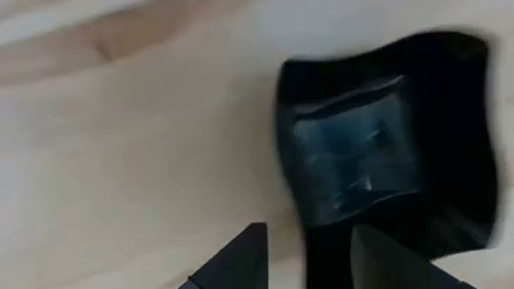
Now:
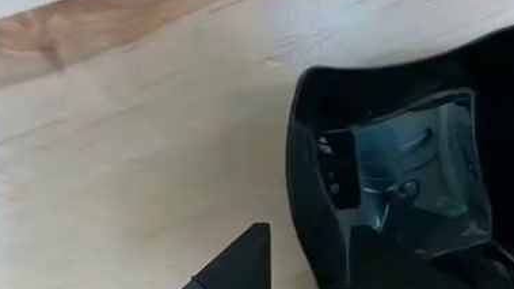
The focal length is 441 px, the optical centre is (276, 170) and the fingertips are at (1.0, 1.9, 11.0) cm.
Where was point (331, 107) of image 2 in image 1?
[303, 92]
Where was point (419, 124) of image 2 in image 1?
[366, 103]
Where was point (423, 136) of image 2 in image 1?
[369, 113]
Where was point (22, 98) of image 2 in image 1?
[79, 82]
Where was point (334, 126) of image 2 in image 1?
[306, 107]
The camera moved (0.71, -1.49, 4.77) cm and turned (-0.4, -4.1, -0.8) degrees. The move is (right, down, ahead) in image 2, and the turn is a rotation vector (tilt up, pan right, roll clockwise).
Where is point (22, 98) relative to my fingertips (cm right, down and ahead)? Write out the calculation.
In image 1: (79, 82)
Lens distortion: small
With the camera's turn undone = (79, 82) rotated by (0.4, 4.1, 0.8) degrees = (117, 79)
Disparity in x = 117 - 22 = 95 px
Pixels from centre = 117 - 276 = -159 px
Depth = (focal length * move right - pixels from centre * move ahead) / disparity = (441 * 0.71 - (-159) * 4.77) / 95 = (313.11 - (-758.43)) / 95 = 1071.54 / 95 = 11.3 cm
Right of the camera = (x - centre x) * depth / focal length = (22 - 276) * 11.3 / 441 = -6.5 cm
Down from the camera = (y - centre y) * depth / focal length = (98 - 170) * 11.3 / 441 = -1.8 cm
From the fingertips = (right, down, depth) - fingertips = (-6.5, -1.8, 11.3) - (1.0, 1.9, 11.0) = (-7.5, -3.7, 0.3) cm
If I closed now, would that point be between the fingertips? no
